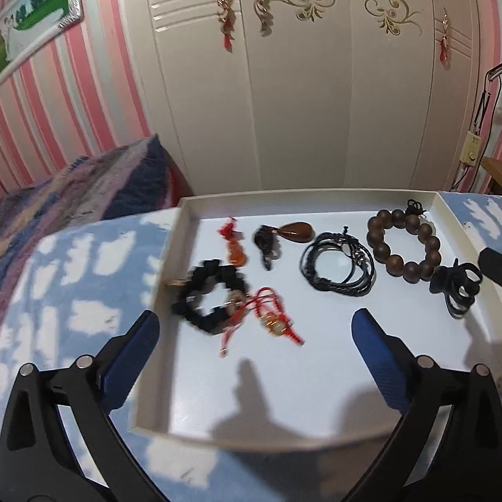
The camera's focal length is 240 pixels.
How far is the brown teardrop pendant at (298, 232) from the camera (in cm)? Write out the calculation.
Real size ≈ 4.0 cm
Edges: (275, 232), (313, 232)
Apparent size = 313 − 275 = 38 px
Depth = focal length × real size ÷ apparent size = 240 × 4.0 ÷ 38 = 25.3 cm
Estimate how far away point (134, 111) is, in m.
1.226
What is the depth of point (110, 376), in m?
0.061
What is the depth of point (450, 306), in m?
0.171
